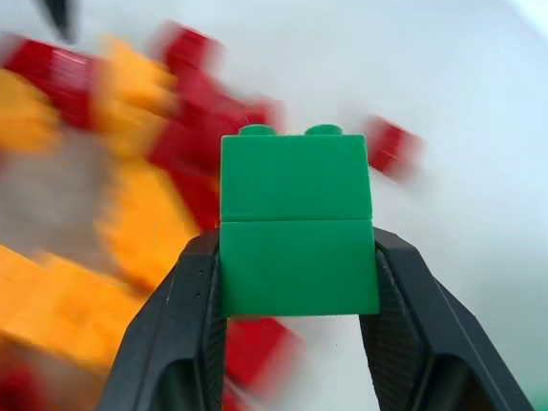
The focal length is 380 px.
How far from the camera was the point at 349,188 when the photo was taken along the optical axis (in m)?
0.08

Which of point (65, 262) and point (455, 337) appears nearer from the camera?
point (455, 337)

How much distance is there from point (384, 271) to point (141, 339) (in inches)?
1.82

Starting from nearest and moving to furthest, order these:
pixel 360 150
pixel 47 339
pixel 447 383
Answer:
pixel 447 383
pixel 360 150
pixel 47 339

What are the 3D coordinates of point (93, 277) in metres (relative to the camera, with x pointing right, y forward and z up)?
(-0.065, 0.134, -0.026)

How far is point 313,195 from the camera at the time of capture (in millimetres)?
83

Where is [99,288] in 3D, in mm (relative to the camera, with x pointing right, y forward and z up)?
(-62, 133, -30)

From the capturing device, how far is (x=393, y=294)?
69 millimetres

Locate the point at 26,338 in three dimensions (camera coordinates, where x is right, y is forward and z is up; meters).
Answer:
(-0.080, 0.119, -0.043)

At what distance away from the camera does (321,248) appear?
0.08 meters

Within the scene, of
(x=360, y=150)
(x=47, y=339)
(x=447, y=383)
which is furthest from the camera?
(x=47, y=339)

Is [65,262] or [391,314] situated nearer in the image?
[391,314]

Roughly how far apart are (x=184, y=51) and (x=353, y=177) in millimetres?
171

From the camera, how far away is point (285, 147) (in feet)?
0.28

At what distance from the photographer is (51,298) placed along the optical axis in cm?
12.7

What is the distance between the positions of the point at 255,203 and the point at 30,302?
0.310 feet

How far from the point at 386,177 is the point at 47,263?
0.20 metres

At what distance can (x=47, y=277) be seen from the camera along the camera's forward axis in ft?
0.43

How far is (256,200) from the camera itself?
3.25 inches

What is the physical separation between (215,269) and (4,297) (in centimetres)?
9.3

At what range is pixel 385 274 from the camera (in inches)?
2.90

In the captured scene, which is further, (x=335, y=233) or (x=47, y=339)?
(x=47, y=339)

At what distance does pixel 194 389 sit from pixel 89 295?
0.09 metres
